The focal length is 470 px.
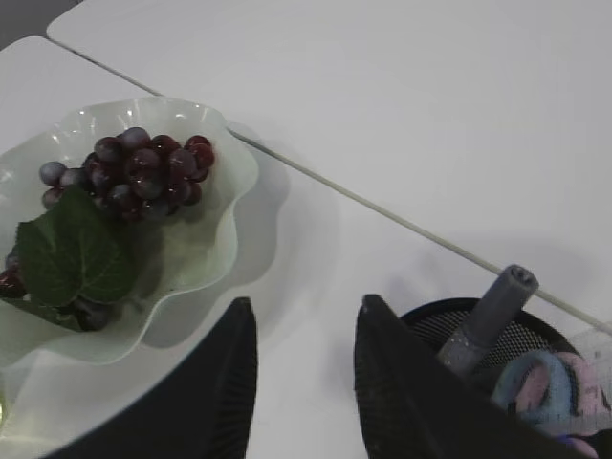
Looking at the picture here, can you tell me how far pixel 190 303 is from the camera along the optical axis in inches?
12.67

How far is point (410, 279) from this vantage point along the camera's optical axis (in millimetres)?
303

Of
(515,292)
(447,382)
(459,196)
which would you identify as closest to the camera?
(447,382)

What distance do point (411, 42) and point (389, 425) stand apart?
0.42 meters

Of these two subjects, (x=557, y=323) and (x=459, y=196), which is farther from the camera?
(x=459, y=196)

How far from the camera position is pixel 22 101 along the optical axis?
506 mm

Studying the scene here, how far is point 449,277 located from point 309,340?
9.8cm

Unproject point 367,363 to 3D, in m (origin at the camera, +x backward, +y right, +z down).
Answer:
(-0.103, 0.013, 0.033)

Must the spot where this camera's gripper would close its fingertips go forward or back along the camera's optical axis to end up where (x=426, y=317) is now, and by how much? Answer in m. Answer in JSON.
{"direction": "forward", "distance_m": 0.063}

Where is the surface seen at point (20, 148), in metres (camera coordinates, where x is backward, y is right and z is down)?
(-0.368, -0.223, -0.048)

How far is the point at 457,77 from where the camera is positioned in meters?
0.41

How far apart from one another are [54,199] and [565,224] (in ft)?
1.13

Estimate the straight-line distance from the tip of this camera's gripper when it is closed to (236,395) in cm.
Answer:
3.4

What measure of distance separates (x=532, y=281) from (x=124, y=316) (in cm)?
26.0

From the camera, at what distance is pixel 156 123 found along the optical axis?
0.38 metres

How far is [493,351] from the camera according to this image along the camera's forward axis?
17.6cm

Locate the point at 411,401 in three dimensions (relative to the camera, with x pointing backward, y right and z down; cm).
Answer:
(-7.4, 1.6, 3.0)

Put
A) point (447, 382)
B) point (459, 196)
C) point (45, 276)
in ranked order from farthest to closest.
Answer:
point (459, 196)
point (45, 276)
point (447, 382)

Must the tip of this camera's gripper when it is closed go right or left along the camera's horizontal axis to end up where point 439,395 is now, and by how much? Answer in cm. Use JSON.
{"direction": "right", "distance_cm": 2.2}

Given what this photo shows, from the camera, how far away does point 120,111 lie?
0.39m

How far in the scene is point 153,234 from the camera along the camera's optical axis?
0.36m

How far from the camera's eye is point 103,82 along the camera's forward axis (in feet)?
1.63

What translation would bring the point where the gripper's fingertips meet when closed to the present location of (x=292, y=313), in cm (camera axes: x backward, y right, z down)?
(-18.4, -0.9, 4.1)

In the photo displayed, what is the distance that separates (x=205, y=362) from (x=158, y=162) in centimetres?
24.3

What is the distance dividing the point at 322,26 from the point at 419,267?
0.30 m

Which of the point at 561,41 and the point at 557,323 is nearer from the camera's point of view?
the point at 557,323

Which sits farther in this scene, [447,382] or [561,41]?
[561,41]
